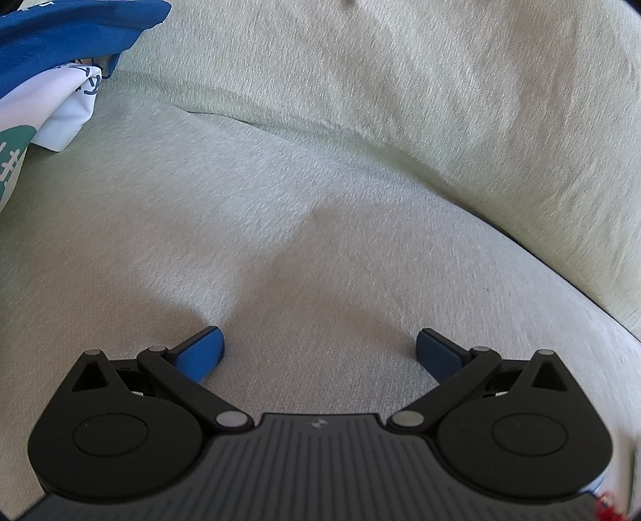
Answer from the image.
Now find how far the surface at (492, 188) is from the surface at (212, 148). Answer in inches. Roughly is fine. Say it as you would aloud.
twelve inches
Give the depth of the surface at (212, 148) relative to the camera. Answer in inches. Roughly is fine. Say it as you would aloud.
nine inches
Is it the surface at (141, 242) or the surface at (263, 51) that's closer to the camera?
the surface at (141, 242)
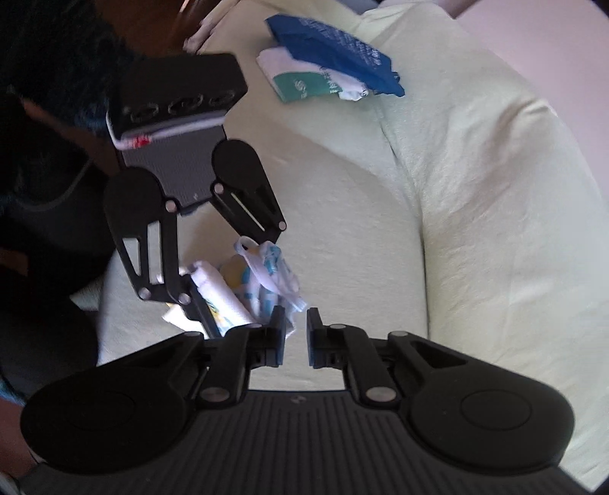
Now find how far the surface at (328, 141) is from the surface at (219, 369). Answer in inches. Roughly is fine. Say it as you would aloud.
eighteen inches
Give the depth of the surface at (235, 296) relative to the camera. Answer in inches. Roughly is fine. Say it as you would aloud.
six inches
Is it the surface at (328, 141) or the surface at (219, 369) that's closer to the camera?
the surface at (219, 369)
